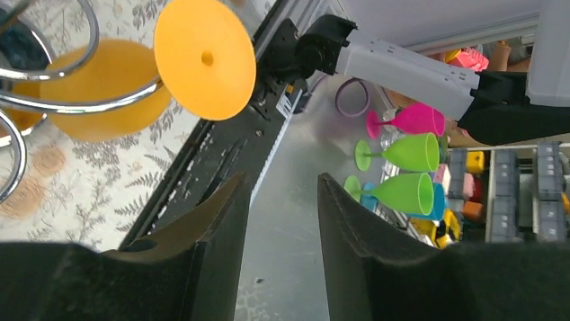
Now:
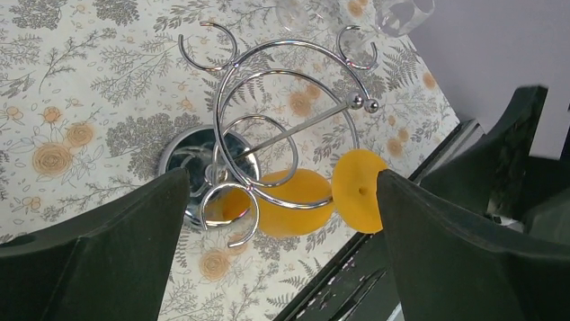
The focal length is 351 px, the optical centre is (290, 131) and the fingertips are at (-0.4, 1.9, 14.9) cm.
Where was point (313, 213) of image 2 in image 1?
[144, 103]
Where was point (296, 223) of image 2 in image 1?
[124, 120]
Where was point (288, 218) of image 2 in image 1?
[109, 118]
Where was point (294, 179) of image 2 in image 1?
[98, 58]
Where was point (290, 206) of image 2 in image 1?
[103, 108]
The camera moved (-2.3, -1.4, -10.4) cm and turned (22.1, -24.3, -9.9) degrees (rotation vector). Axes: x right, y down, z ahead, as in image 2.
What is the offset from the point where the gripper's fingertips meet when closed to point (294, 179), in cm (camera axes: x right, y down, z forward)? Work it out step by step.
Same point in image 1: (98, 58)
Lens distortion: small
Without the rotation = (98, 58) rotated by (-22.1, 24.3, 9.9) degrees = (267, 181)
Parallax in x = 267 - 294 = -27 px
Pixels from centre = 267 - 290 = -23 px
Depth = (focal length · move right - pixels from centre · move ahead) / parallax = (351 · (-2.3) - (-23) · (-10.4)) / (-27) = (-807.3 - 239.2) / (-27) = -1046.5 / (-27) = 38.8 cm
Right of the camera = (x - centre x) · depth / focal length = (294 - 290) · 38.8 / 351 = 0.4 cm
Down from the camera = (y - centre y) · depth / focal length = (179 - 131) · 38.8 / 351 = 5.3 cm
Offset = (right, down, depth) - fingertips = (0.4, 5.3, 38.8) - (-0.4, 1.9, 14.9) = (0.8, 3.4, 23.9) cm
Would the fingertips close on that exact spot? no
